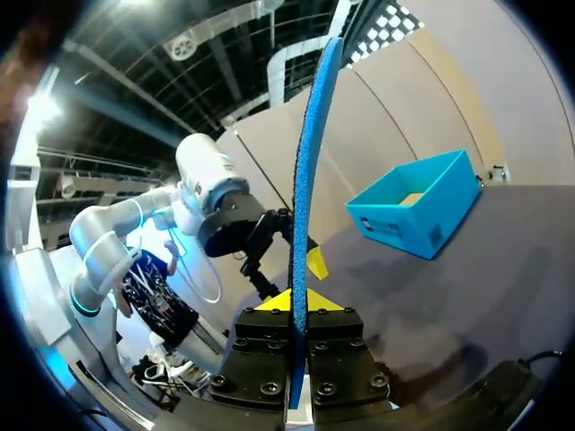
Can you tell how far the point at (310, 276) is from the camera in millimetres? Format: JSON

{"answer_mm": 685}

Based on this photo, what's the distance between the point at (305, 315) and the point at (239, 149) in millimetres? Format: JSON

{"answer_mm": 1701}

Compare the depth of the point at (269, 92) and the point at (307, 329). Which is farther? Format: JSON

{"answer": "point at (269, 92)"}

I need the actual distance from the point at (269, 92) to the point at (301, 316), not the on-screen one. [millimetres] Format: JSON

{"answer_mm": 6293}

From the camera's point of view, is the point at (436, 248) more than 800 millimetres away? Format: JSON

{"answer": false}

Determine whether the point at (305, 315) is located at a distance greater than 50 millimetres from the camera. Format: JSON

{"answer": true}

